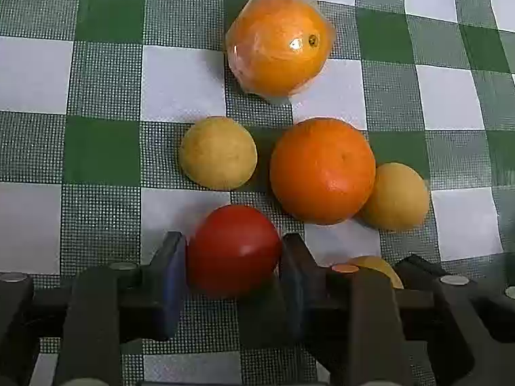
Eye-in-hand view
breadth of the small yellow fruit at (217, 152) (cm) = 2.7
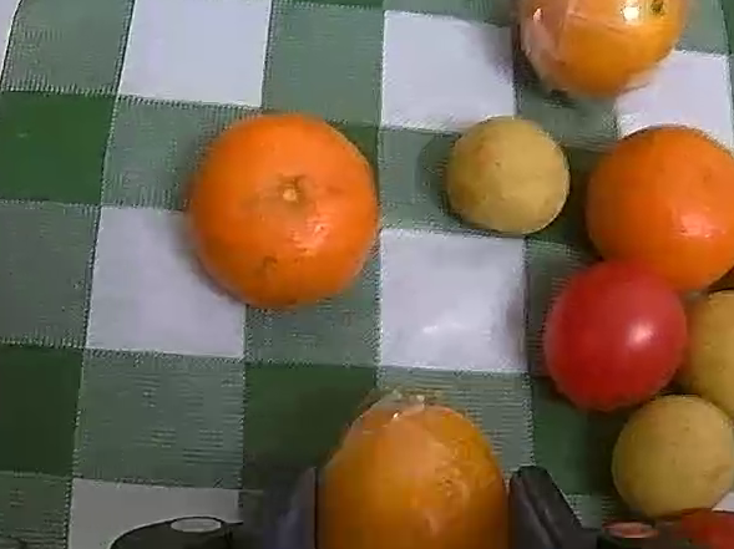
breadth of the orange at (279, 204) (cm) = 3.7
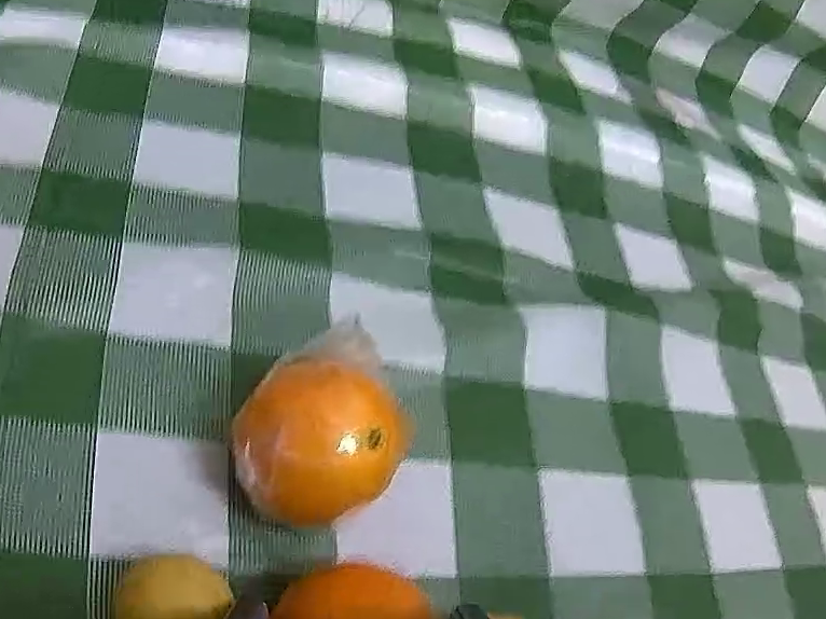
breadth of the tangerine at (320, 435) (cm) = 3.6
